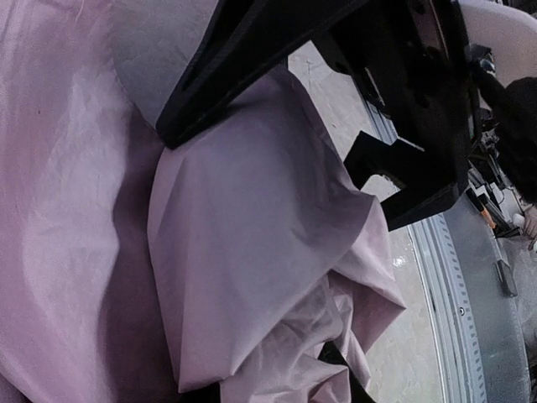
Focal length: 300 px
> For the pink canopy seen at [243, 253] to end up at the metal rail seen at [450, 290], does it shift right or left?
Right
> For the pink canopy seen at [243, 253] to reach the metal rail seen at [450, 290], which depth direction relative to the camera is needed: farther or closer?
Farther
